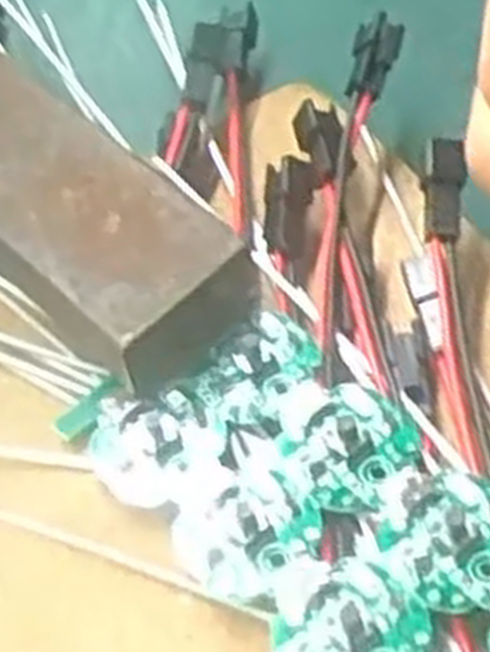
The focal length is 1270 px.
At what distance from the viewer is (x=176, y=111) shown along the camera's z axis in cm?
25.4

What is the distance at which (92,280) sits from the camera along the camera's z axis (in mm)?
214

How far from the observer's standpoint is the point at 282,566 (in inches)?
7.92

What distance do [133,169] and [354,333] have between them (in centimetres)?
4.9

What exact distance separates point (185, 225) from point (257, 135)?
0.167 ft

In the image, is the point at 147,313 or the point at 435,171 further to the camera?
the point at 435,171

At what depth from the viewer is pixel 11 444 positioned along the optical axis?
220 millimetres

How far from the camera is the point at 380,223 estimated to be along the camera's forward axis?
25.1 cm

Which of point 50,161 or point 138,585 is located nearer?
point 138,585

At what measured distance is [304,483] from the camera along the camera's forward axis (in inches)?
8.23

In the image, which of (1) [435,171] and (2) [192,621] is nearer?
(2) [192,621]

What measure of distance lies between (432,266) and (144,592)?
0.076 m

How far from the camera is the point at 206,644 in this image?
0.203 meters

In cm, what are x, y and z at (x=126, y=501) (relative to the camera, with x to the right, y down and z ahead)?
(-2.0, 2.9, 21.3)

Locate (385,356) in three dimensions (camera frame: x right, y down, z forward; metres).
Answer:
(0.024, 0.005, 0.226)

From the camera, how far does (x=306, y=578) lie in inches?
7.85

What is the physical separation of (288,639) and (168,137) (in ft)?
0.348

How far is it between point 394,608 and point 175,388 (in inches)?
2.04

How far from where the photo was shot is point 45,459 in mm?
219

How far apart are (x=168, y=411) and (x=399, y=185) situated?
7.1 cm

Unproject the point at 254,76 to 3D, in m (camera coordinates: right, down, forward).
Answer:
(0.002, -0.054, 0.274)
